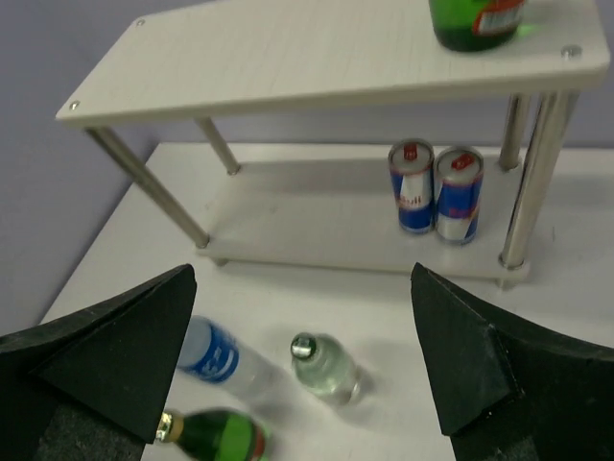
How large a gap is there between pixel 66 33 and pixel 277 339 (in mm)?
704

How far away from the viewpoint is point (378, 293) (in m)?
0.564

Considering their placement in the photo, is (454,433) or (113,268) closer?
(454,433)

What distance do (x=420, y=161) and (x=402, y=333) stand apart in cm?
24.1

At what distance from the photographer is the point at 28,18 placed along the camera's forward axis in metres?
0.668

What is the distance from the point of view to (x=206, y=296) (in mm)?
647

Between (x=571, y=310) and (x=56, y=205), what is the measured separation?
89.6cm

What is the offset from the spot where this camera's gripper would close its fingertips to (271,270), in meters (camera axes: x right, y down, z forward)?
(-0.069, 0.052, 0.490)

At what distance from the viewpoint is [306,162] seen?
665 mm

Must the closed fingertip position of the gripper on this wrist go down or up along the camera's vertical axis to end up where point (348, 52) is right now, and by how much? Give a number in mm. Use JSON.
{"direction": "up", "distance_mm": 167}

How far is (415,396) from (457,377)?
0.421m

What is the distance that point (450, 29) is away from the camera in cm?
26.2

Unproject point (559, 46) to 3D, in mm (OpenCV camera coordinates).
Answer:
(165, -122, 251)

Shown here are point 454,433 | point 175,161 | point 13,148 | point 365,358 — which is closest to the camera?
point 454,433

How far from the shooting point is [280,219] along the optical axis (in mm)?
610

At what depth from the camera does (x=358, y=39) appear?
0.323 metres

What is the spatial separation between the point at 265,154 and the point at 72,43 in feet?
1.415

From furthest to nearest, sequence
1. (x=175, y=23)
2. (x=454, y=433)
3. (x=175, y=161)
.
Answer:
1. (x=175, y=161)
2. (x=175, y=23)
3. (x=454, y=433)

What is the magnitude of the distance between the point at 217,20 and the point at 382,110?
321 mm

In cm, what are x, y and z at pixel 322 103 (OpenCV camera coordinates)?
(0.6, -10.0, 30.1)

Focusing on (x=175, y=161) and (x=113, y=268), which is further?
(x=175, y=161)

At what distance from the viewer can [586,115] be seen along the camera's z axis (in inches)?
22.01

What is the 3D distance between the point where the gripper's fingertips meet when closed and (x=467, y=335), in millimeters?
72

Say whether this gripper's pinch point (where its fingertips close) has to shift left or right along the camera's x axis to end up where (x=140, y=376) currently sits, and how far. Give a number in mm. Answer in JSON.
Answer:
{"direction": "left", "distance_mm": 43}

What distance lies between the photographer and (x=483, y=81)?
0.255m

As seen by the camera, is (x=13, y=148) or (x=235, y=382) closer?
(x=235, y=382)

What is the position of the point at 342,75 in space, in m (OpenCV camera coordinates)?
(0.022, -0.123, 0.302)
